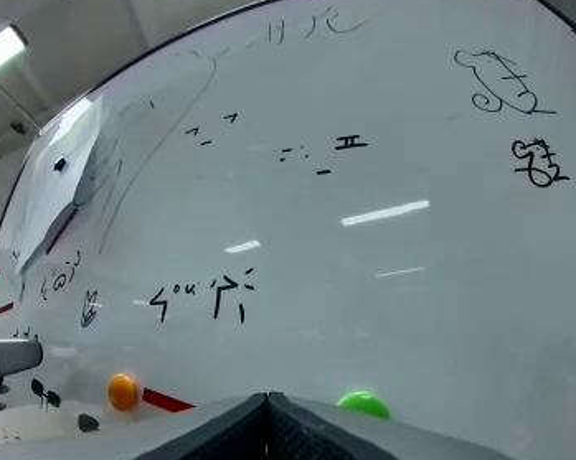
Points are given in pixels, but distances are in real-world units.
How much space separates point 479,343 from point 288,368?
11.2 centimetres

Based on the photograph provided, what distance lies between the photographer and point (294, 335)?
0.460ft

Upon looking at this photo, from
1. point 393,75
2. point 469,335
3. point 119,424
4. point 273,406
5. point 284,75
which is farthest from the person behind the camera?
point 284,75

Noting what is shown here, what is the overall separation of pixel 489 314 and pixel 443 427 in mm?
69

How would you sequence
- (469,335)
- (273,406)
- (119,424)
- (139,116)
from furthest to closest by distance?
(139,116) > (119,424) > (469,335) > (273,406)

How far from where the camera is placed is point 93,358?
16.9cm

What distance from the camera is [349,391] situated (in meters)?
0.119

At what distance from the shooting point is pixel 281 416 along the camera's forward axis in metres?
0.080

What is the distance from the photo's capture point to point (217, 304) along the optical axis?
16.2 centimetres

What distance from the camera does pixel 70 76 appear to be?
4.646 ft

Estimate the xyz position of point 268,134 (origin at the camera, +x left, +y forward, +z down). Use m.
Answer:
(0.017, 0.218, -0.085)

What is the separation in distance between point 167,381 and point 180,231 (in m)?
0.119

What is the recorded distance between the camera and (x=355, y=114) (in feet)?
0.667

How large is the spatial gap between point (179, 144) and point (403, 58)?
246 millimetres

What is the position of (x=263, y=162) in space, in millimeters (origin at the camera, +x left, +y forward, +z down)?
(20, 205, -56)

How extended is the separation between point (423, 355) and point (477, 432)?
0.056m

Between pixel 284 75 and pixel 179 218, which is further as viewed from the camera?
pixel 284 75

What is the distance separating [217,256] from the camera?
17.8 centimetres

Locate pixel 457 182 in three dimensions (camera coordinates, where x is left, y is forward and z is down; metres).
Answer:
(-0.116, 0.156, -0.036)

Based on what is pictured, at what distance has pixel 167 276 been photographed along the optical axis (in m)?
0.183

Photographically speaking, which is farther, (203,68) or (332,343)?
(203,68)

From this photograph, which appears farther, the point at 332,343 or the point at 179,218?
the point at 179,218

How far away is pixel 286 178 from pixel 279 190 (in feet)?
0.036
